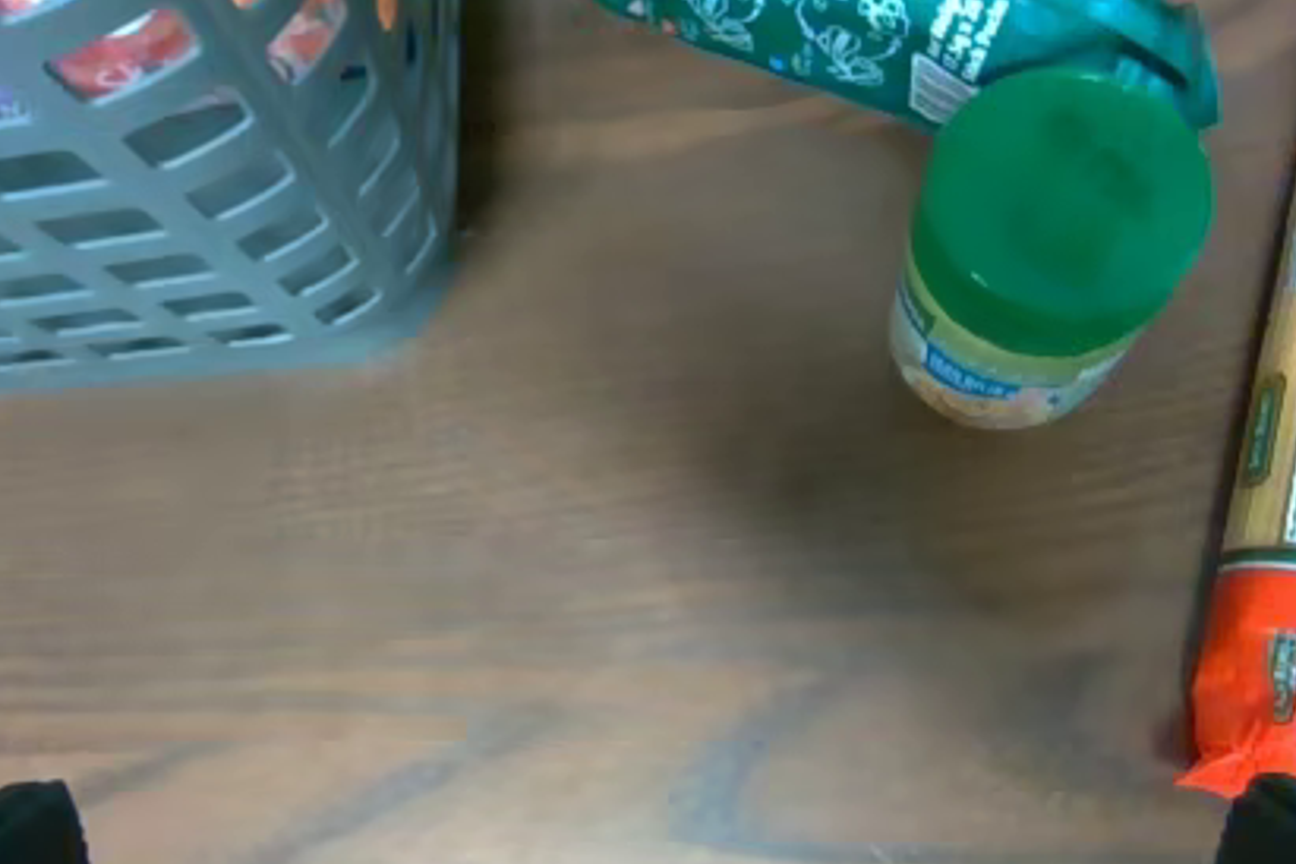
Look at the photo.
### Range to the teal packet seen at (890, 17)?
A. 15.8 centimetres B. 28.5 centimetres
B

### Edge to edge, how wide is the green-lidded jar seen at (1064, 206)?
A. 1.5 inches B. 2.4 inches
B

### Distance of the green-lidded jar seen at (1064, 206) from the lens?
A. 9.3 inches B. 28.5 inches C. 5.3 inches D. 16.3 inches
A

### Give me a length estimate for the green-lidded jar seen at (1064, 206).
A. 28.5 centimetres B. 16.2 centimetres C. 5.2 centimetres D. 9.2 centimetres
D

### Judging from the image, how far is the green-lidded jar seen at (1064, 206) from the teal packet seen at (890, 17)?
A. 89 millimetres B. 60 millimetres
A

